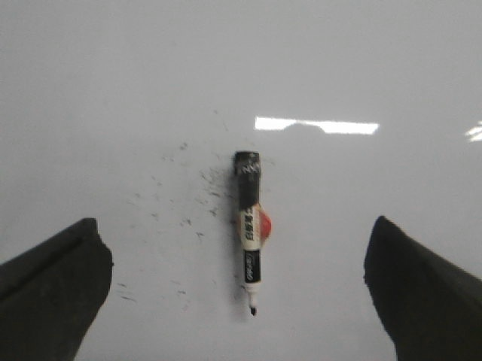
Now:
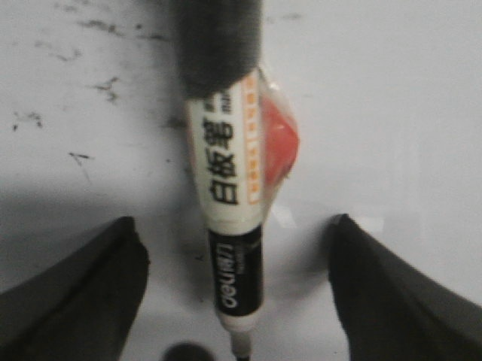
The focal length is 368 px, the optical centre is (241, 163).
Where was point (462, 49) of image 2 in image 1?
[318, 198]
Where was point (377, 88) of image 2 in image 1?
[296, 210]
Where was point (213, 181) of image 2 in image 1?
[246, 232]
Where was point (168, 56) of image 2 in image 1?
[233, 202]
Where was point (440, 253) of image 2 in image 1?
[331, 272]
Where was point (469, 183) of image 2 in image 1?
[333, 242]
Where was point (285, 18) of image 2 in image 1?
[266, 191]
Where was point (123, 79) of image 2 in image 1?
[219, 209]
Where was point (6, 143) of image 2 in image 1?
[179, 231]
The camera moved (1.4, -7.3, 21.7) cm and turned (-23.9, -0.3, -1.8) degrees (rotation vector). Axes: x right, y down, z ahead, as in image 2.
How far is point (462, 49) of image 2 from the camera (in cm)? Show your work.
In image 1: (318, 198)
Lens distortion: small
Corrected for the turn = (318, 198) rotated by (23.9, 0.3, 1.8) degrees = (325, 43)
Shift in x = 325 - 462 = -137 px
Pixels from centre = 325 - 241 = 84 px
Depth = (focal length * move right - pixels from centre * move ahead) / shift = (368 * 1.4 - 84 * 21.7) / (-137) = (515.2 - 1822.8) / (-137) = -1307.6 / (-137) = 9.5 cm
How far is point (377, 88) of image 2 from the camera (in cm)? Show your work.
In image 1: (296, 210)
Lens distortion: small
Corrected for the turn = (296, 210) rotated by (23.9, 0.3, 1.8) degrees = (301, 55)
Shift in x = 301 - 377 = -76 px
Pixels from centre = 301 - 241 = 60 px
Depth = (focal length * move right - pixels from centre * move ahead) / shift = (368 * 1.4 - 60 * 21.7) / (-76) = (515.2 - 1302) / (-76) = -786.8 / (-76) = 10.4 cm
